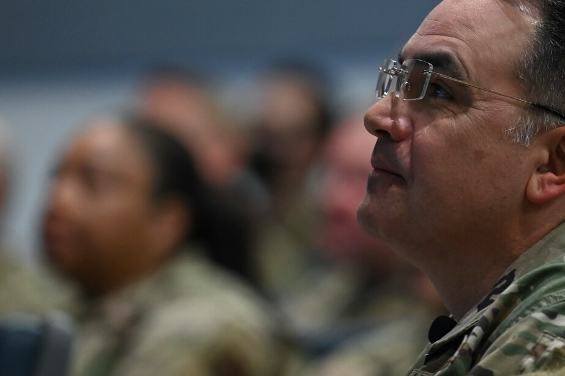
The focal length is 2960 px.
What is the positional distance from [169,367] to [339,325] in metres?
2.22

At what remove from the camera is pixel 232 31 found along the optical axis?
13848mm

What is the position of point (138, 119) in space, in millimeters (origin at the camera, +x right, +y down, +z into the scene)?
(-411, -196, 8466)

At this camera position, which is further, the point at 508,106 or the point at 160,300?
the point at 160,300

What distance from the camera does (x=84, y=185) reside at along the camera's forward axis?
26.4 feet

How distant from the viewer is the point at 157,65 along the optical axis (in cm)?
1394

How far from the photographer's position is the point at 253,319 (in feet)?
24.4

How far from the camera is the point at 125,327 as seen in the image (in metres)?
7.63

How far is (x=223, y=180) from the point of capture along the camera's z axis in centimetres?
1122

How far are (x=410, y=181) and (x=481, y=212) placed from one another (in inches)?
4.4

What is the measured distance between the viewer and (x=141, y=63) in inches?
564

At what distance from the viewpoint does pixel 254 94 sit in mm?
13330

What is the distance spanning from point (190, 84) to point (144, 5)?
53.6 inches

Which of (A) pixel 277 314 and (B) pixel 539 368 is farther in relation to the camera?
(A) pixel 277 314

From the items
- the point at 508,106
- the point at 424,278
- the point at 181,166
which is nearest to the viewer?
the point at 508,106

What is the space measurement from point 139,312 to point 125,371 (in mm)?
465

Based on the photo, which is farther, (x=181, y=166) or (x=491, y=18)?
(x=181, y=166)

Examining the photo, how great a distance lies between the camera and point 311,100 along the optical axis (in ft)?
40.1

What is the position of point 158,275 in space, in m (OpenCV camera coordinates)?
(-0.33, 0.23, 7.93)

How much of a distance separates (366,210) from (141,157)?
178 inches

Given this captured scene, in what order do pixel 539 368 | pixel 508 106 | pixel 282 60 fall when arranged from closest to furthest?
1. pixel 539 368
2. pixel 508 106
3. pixel 282 60

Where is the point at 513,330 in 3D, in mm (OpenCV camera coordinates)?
(243, 151, 3114)

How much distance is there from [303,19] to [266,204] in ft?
7.93
